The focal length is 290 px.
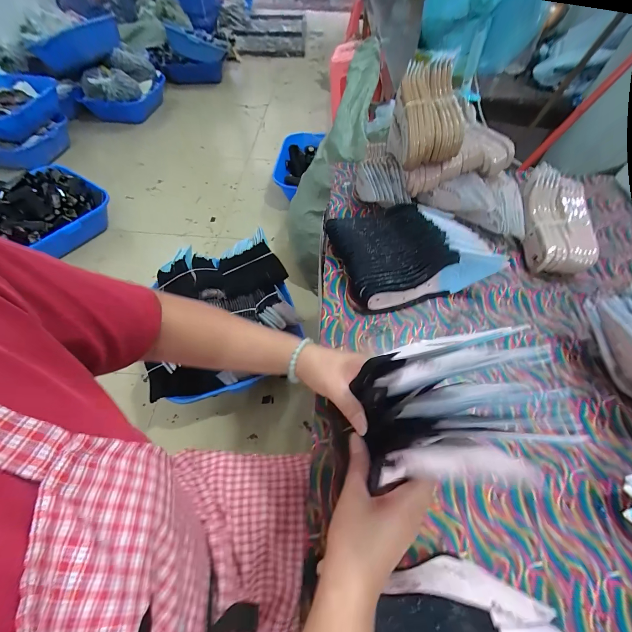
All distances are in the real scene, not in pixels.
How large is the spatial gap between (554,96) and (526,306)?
0.967m

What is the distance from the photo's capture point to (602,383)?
16.84 inches

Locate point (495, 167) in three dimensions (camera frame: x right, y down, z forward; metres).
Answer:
(0.346, -0.286, 0.549)

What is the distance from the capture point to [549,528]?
329mm

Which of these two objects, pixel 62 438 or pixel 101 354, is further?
pixel 101 354

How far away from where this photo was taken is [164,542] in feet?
0.683

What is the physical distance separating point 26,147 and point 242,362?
2731mm

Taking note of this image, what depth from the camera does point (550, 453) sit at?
369 millimetres

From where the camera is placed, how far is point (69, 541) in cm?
15.0

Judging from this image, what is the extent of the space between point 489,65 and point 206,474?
4.952 ft

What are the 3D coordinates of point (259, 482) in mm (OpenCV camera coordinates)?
(-87, 254, 436)

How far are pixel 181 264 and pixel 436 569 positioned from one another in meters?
1.126

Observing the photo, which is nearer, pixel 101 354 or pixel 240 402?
pixel 101 354

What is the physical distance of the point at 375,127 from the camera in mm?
1016

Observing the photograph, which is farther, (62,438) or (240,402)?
(240,402)

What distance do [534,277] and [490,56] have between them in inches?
38.18

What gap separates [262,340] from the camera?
0.356m

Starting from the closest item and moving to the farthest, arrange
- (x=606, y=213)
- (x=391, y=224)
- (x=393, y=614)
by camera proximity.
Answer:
(x=393, y=614), (x=391, y=224), (x=606, y=213)

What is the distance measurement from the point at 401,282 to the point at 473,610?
15.10 inches

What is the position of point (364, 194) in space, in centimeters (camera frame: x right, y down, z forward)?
(11.1, -27.7, 65.2)

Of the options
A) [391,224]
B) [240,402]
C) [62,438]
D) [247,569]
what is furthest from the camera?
[240,402]

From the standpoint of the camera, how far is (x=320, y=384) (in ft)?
1.078

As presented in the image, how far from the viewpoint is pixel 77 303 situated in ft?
0.777
